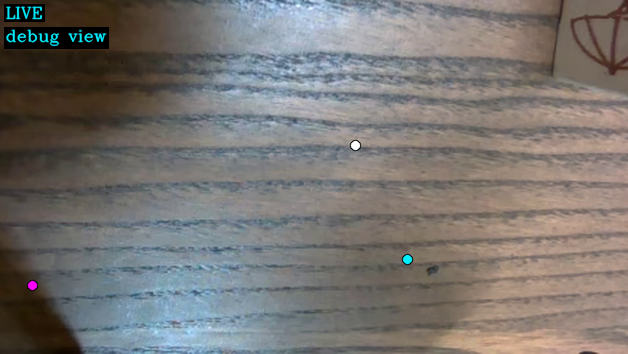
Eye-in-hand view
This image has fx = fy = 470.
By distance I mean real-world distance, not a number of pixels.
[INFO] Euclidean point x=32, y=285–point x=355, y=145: 3 in
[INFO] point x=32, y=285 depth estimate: 3 in
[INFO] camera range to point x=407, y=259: 4 in
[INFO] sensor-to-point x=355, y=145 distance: 4 in
